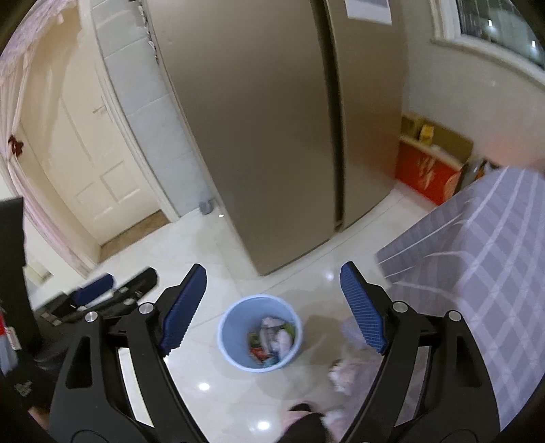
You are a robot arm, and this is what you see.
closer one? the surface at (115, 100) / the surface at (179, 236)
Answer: surface at (115, 100)
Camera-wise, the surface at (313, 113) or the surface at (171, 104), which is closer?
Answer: surface at (313, 113)
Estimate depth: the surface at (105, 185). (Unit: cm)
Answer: 117.7
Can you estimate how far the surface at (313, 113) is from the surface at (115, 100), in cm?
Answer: 103.2
